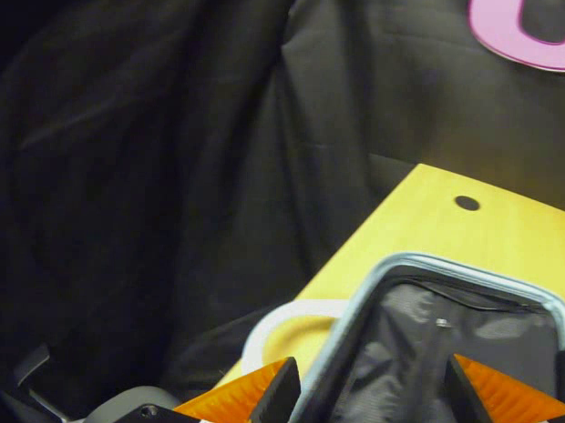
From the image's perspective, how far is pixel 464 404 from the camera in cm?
7.4

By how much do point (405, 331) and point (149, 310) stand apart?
1.921ft

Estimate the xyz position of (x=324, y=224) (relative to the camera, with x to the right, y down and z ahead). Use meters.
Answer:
(0.124, 0.043, 0.852)

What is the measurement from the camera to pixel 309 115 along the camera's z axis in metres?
0.678

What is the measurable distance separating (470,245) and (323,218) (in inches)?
19.74

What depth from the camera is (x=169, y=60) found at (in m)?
0.438

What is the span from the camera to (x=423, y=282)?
0.264 meters

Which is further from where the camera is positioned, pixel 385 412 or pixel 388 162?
pixel 388 162

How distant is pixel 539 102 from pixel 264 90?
0.590 metres

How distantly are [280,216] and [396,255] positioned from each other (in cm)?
55.3

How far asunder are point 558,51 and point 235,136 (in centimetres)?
69.6

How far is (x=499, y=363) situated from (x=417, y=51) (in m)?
0.620

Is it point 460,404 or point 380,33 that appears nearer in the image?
point 460,404

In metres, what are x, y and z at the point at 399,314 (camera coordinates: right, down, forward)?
(0.106, 0.111, 0.242)

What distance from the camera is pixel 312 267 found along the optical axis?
0.945m

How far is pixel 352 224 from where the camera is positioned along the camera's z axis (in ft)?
2.619

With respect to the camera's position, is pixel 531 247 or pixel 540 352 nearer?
pixel 540 352

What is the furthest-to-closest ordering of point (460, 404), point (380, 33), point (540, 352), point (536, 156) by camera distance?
1. point (380, 33)
2. point (536, 156)
3. point (540, 352)
4. point (460, 404)

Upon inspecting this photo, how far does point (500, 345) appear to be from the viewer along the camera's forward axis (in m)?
0.187

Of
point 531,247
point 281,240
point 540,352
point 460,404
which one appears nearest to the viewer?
point 460,404

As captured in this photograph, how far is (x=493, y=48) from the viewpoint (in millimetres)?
364

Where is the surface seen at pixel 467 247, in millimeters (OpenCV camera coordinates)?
(271, 58, 366)

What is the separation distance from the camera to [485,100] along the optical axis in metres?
0.434
